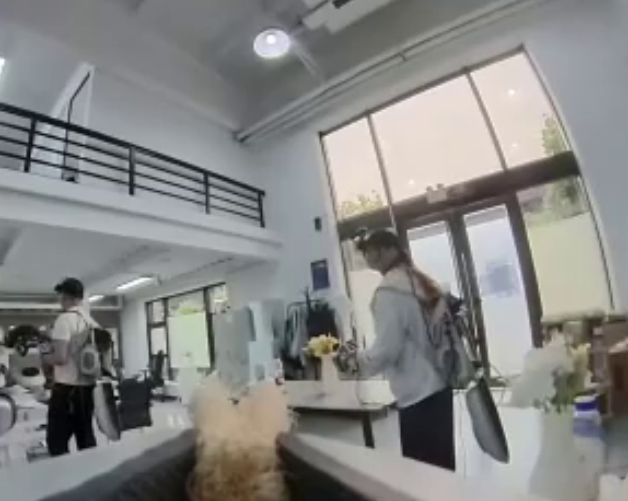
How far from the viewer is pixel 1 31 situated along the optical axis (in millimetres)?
2861

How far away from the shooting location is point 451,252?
4.538m

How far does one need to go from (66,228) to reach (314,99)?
4.148 meters

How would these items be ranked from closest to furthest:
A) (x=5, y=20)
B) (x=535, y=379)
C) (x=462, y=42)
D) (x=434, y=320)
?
(x=535, y=379) → (x=434, y=320) → (x=5, y=20) → (x=462, y=42)

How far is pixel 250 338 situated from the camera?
200.34 inches

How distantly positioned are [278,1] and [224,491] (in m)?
5.626

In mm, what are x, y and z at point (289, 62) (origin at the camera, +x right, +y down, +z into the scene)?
(-319, -3292, 5398)

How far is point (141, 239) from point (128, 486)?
3.949 meters

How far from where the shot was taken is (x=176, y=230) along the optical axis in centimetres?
389.8

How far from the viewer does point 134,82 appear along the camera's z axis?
410.1 centimetres

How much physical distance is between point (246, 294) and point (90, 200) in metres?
3.265

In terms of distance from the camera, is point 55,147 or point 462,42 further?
point 462,42

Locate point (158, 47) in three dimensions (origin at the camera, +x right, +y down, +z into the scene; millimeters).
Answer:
(-2305, -3288, 4398)

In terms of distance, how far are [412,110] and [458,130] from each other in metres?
0.802

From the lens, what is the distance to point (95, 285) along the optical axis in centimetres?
511.8

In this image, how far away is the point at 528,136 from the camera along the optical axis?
4.143m

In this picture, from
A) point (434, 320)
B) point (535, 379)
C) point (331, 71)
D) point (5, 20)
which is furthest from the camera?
point (331, 71)

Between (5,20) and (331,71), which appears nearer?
(5,20)

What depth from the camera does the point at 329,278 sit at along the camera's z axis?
5.005 meters

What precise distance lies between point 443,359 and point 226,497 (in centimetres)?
155.2

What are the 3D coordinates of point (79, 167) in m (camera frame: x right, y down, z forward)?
(-2.744, -1.054, 3.265)

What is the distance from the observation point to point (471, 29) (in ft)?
13.594
